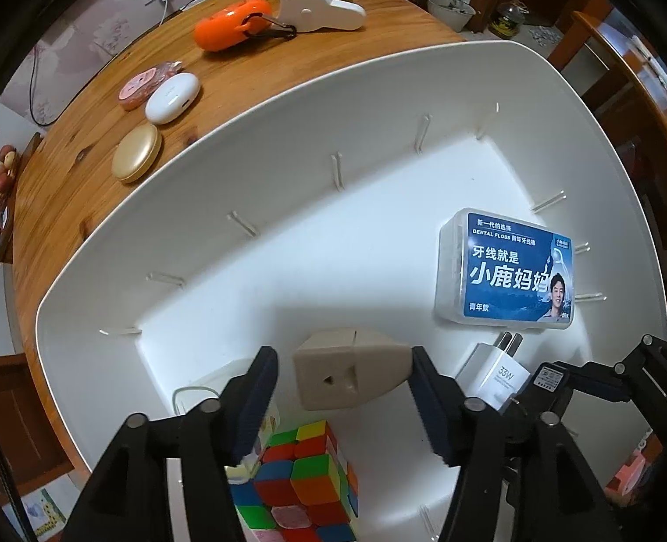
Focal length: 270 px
depth of the surface at (x=345, y=101) (m)	0.091
distance camera to the surface at (x=405, y=90) (m)	0.096
the surface at (x=378, y=94)–the surface at (x=345, y=101) distance (m)	0.016
distance from camera to the surface at (x=378, y=94) (m)	0.093
depth reading for the surface at (x=505, y=301) (m)	0.114
viewer distance to the surface at (x=496, y=298) (m)	0.114
the surface at (x=467, y=311)/the surface at (x=347, y=435) farther from lens	surface at (x=347, y=435)
